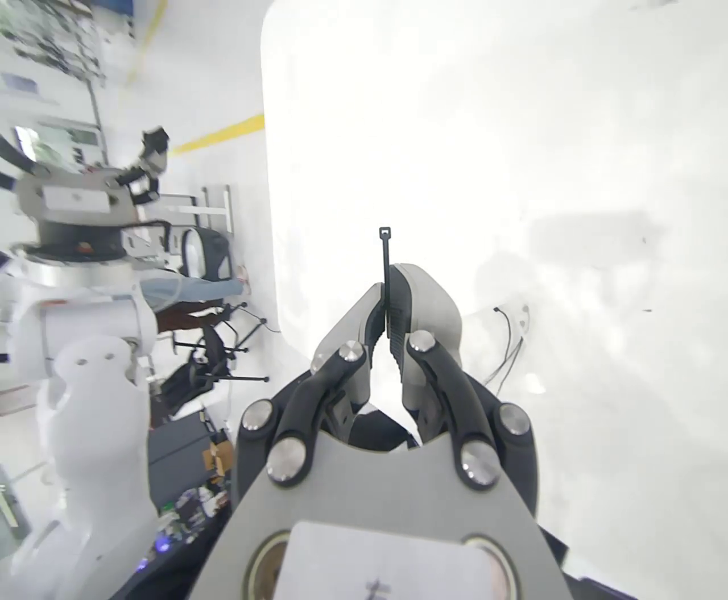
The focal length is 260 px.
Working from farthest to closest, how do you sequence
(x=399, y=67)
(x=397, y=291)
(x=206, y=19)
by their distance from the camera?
1. (x=206, y=19)
2. (x=399, y=67)
3. (x=397, y=291)

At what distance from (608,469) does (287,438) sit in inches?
10.27

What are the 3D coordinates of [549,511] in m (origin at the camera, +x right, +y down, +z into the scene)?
(0.148, 0.209, 0.230)

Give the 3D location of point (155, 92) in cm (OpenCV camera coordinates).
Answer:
(-291.2, -237.8, 320.4)

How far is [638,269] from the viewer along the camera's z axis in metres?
0.17

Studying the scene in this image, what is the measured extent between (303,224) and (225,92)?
2460mm

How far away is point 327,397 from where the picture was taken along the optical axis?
0.07 metres

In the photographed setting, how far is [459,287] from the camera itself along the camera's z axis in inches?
10.09

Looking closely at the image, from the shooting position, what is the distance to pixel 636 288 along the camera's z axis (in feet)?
0.56

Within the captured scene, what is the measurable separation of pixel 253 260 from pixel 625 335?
251.7 centimetres

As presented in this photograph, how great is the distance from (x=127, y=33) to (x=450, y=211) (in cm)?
568.7

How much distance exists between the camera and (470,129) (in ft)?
0.75

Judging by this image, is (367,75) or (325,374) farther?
(367,75)

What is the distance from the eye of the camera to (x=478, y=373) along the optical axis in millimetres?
255

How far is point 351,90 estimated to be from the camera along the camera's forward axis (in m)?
0.32

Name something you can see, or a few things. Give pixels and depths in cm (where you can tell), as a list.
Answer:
- bag [514, 332]: 22.7 cm
- thin black zip tie [384, 250]

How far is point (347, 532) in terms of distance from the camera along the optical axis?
0.152ft

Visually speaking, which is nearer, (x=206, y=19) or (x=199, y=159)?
(x=206, y=19)
